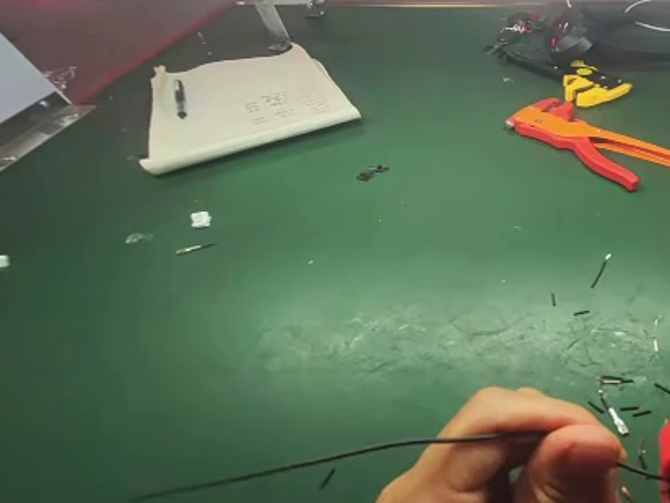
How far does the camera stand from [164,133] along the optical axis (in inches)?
23.53

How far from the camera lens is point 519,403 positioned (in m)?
0.156

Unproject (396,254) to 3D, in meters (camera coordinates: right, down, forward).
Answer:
(0.043, 0.005, 0.420)

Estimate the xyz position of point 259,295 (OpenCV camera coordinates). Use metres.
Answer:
(-0.046, 0.036, 0.434)

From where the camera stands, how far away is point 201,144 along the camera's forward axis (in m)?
0.561

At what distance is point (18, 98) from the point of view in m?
0.653

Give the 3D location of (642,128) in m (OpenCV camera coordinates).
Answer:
(0.277, -0.144, 0.421)

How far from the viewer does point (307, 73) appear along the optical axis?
640 millimetres

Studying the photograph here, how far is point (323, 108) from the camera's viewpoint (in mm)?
568

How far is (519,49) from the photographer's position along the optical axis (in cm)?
59.6

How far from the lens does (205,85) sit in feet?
2.247

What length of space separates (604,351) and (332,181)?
0.982ft

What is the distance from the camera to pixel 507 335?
0.343 metres
